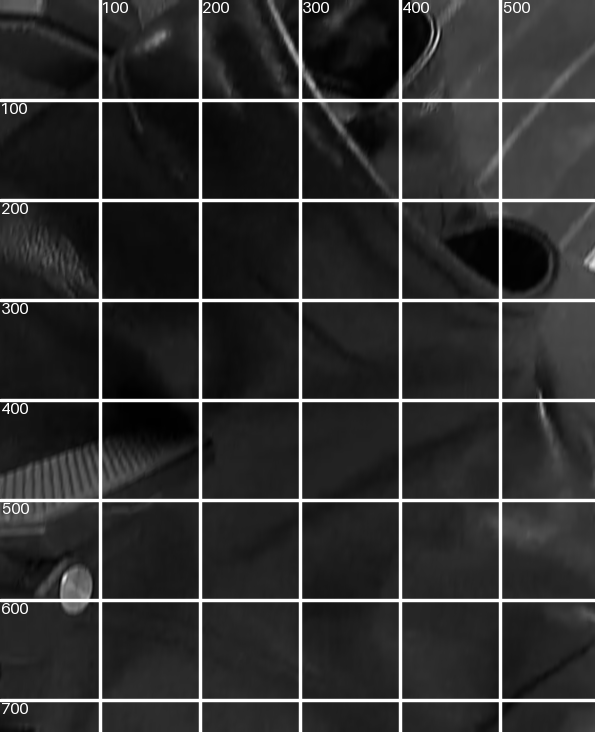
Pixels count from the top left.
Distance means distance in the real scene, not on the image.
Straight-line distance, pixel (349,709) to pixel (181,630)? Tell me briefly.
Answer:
My estimate is 5.7 centimetres.
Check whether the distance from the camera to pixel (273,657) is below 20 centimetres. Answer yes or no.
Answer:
yes
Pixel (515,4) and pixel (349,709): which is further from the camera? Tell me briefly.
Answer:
Farther: pixel (515,4)
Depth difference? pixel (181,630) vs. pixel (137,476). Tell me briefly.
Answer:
My estimate is 6.3 centimetres.
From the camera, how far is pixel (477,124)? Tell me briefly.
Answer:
26.3 centimetres or so.
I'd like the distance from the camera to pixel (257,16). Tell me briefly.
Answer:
7.3 centimetres from the camera.
